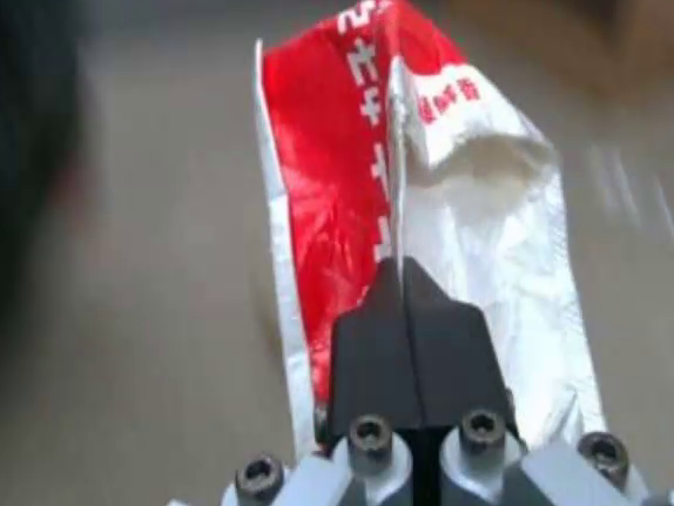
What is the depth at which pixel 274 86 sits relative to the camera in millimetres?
195

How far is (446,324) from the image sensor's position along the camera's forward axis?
123mm

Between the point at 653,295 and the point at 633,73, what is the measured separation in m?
0.381

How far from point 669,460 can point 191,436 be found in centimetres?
40.0

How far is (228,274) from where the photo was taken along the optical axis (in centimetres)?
59.5

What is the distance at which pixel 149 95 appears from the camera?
2.762ft

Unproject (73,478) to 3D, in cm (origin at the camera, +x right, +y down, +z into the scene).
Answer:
(-18.9, 12.1, 42.5)

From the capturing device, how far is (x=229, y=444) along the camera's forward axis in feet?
1.502

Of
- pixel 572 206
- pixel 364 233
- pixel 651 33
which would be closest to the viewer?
pixel 364 233

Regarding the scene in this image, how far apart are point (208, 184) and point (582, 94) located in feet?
2.094

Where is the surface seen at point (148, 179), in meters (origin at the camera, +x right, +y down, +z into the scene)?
(-0.224, -0.067, 0.696)

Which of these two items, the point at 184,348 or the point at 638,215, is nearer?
the point at 184,348

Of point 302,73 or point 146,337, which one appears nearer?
point 302,73

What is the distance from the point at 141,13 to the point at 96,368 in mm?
505

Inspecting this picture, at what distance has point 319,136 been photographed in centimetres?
18.9

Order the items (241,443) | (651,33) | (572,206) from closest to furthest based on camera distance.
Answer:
(241,443), (572,206), (651,33)

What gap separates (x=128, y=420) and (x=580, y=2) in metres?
1.107

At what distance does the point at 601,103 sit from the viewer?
93.2 centimetres

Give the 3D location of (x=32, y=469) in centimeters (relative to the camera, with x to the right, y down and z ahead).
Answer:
(-21.9, 11.7, 42.7)

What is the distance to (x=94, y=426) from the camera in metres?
0.456

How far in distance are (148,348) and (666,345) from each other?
1.676 ft

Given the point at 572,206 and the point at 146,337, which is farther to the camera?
the point at 572,206

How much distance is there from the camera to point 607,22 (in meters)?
1.090
